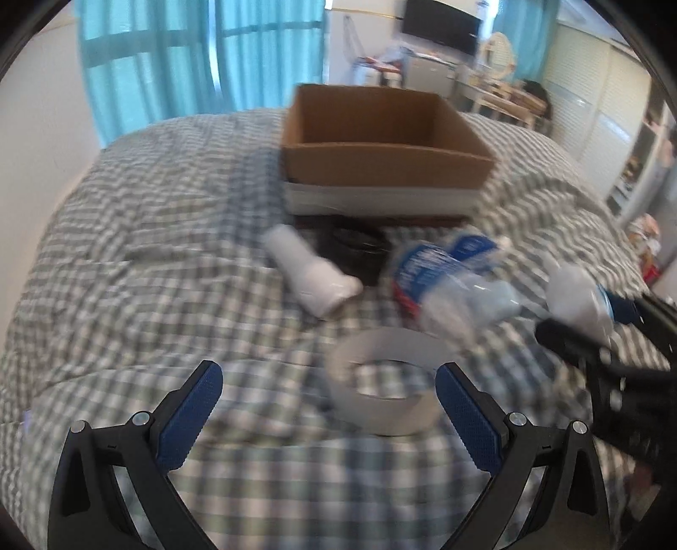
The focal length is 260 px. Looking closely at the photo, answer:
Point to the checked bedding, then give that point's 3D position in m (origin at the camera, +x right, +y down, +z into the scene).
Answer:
(148, 253), at (-0.201, -0.040, 0.240)

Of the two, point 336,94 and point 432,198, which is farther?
point 336,94

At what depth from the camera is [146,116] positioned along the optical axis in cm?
75.5

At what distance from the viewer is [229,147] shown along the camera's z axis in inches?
14.59

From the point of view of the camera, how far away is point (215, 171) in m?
0.329

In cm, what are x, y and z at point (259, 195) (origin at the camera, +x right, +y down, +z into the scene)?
(-8.6, -11.8, 30.3)

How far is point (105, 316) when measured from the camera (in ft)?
0.587

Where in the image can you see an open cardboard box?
(385, 143)

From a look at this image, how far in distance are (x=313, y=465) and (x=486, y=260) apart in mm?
223

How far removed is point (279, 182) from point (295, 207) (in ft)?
0.257

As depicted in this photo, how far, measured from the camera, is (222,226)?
26.0 cm

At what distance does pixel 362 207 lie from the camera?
0.855 feet

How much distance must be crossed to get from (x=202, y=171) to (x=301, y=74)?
2.159 metres

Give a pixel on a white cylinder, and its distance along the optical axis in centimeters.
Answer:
[309,270], 22.4 centimeters

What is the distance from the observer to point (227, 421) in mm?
115

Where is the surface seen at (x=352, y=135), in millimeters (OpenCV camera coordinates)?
(38, -243, 359)

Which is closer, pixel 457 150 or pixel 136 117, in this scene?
pixel 457 150

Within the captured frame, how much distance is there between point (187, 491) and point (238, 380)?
7.6 cm

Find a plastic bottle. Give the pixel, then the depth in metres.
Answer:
[444,279], 0.180 metres

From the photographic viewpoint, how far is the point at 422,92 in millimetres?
287

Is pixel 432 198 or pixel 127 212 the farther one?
pixel 127 212

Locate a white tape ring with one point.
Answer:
(387, 381)
